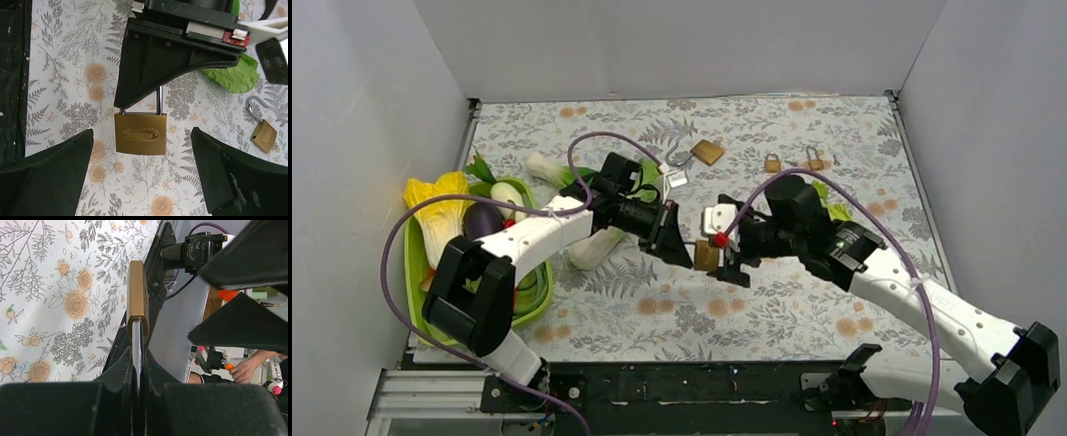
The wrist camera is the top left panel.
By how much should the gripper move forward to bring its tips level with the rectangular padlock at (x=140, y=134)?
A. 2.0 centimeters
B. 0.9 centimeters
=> A
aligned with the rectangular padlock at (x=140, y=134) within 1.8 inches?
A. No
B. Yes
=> B
